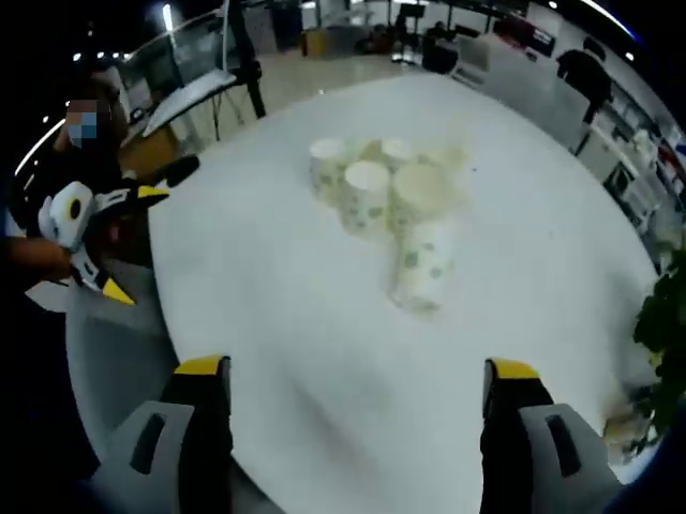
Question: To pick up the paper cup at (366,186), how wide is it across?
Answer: 0.056 metres

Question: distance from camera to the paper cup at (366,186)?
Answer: 0.237 metres

